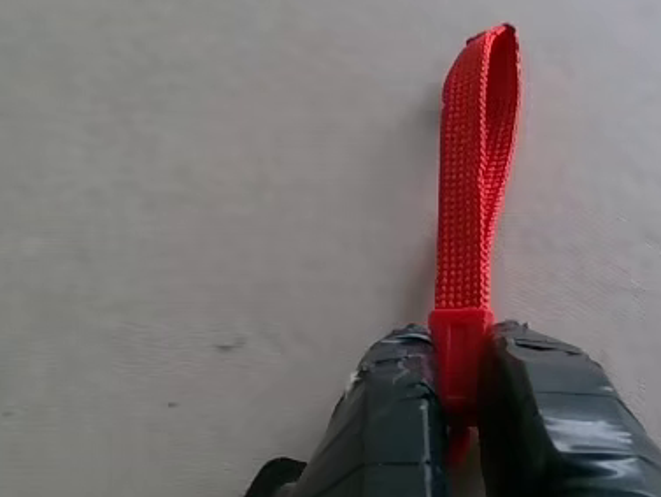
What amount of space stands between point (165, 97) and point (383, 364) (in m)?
0.082

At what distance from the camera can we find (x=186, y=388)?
4.23 inches

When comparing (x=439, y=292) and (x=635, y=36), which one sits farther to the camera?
(x=635, y=36)

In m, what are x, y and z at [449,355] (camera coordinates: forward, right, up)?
(0.097, 0.017, -0.015)

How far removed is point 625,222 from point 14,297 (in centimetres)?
10.4

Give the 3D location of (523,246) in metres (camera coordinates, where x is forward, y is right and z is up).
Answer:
(0.116, 0.033, 0.000)

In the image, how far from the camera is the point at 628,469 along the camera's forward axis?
0.195 ft

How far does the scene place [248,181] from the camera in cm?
12.6

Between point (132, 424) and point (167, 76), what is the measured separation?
70 millimetres

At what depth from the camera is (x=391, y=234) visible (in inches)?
4.70

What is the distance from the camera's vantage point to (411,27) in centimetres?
14.4

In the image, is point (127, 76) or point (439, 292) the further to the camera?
point (127, 76)

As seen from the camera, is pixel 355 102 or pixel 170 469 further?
pixel 355 102

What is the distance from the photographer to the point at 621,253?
0.373 ft

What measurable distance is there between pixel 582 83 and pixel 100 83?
0.311 ft

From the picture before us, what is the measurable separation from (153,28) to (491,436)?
0.110 m

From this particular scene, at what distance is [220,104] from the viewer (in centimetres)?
13.7

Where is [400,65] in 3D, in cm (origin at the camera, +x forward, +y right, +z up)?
(13.9, 1.4, 3.6)

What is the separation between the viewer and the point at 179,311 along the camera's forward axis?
0.115m

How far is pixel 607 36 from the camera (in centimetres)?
14.0

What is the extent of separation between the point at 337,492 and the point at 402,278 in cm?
5.7
